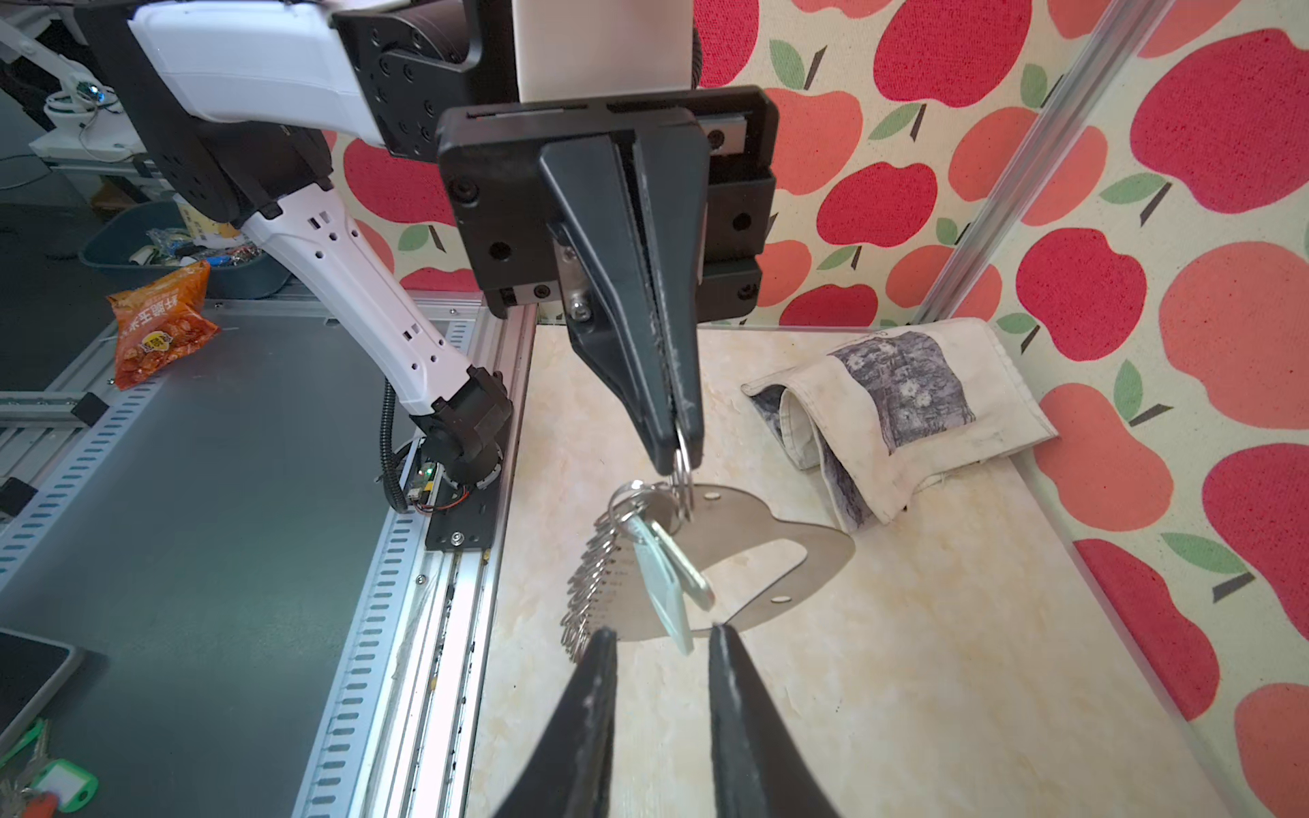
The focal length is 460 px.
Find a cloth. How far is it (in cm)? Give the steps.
Position in the image: (911, 404)
Edge pixels: (795, 464), (1007, 354)
Span in the image = sqrt((1007 - 795)^2 + (464 - 354)^2) = 239 px
Physical span: about 35.1 cm
Distance from the camera = focal length * physical span / span in the image = 460 * 35.1 / 239 = 67.6 cm
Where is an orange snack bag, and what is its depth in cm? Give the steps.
Position in the image: (166, 328)
Edge pixels: (147, 285), (175, 360)
Span in the image = sqrt((175 - 147)^2 + (360 - 285)^2) = 80 px
Physical span: about 10.1 cm
Distance from the camera = focal length * physical span / span in the image = 460 * 10.1 / 80 = 58.1 cm
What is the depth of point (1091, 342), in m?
0.591
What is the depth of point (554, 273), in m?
0.134
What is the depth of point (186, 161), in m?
0.289
